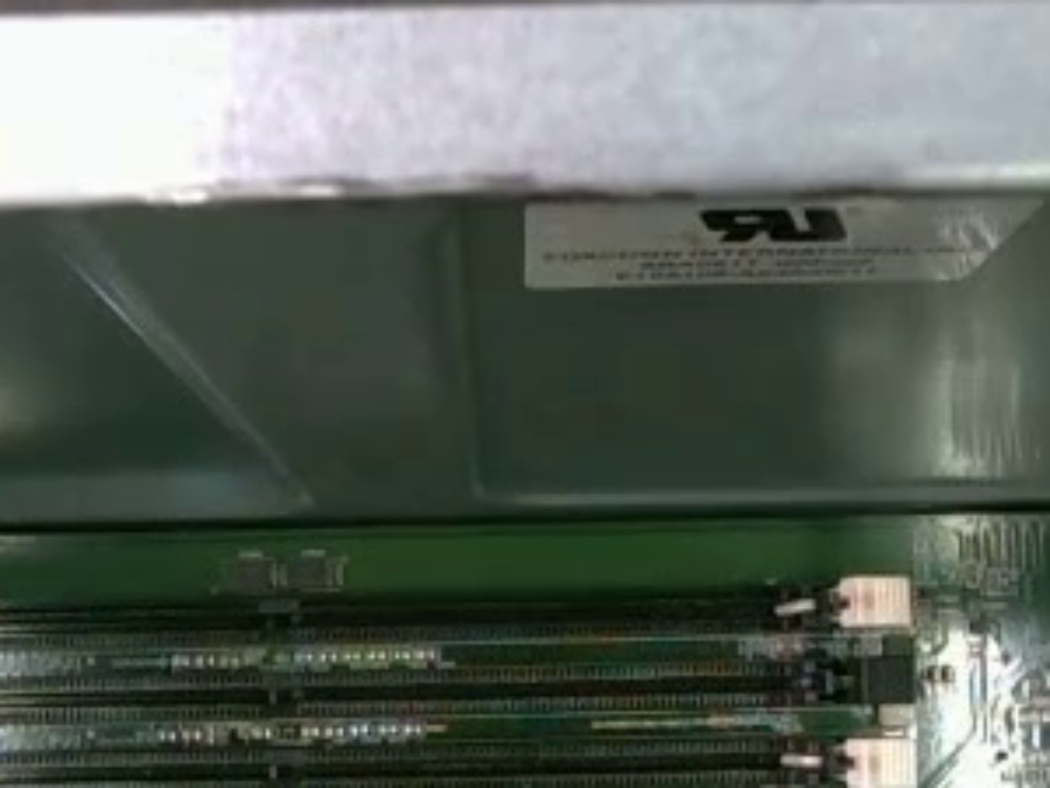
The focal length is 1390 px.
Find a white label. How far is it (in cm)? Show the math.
Location: (708, 239)
Edge pixels: (526, 246), (1008, 237)
Size in pixels = sqrt((1008 - 526)**2 + (246 - 237)**2) = 482 px
True size ~ 3.0 cm
Depth = focal length * true size / size in pixels = 1390 * 3.0 / 482 = 8.7 cm
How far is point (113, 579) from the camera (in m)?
0.19
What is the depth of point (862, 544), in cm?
19.4
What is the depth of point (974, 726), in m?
0.19
